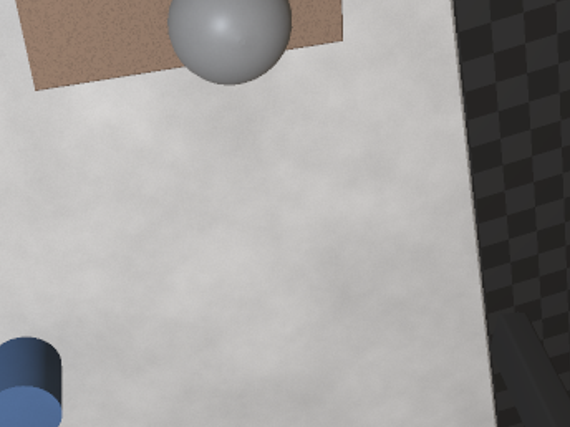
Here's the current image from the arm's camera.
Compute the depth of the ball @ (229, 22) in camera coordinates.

Its depth is about 26.0 cm.

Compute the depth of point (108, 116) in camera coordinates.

Its depth is about 36.5 cm.

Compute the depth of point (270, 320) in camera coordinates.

Its depth is about 44.5 cm.

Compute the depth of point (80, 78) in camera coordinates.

Its depth is about 29.9 cm.

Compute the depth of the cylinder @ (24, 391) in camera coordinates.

Its depth is about 38.3 cm.

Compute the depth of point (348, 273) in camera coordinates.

Its depth is about 44.2 cm.

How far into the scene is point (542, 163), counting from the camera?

The depth is 141.3 cm.

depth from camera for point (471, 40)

Approximately 126.8 cm.

